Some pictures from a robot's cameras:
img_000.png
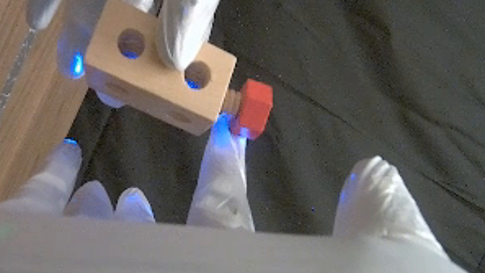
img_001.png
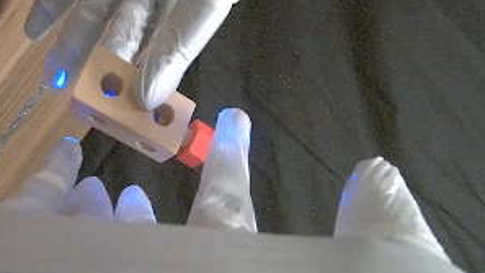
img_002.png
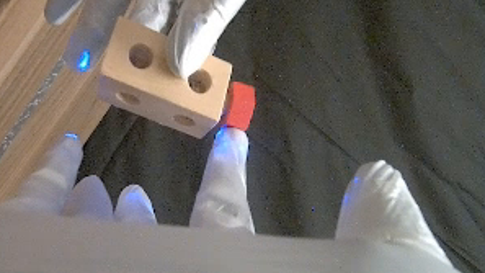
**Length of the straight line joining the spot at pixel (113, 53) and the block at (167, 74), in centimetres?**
~2.7 cm

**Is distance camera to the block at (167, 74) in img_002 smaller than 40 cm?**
yep

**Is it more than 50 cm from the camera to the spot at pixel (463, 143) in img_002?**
yep

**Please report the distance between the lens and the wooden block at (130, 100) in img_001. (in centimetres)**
~19.2 cm

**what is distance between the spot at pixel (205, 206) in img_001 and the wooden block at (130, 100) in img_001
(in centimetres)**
~9.0 cm

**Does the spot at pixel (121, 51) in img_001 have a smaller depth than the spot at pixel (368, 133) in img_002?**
yep

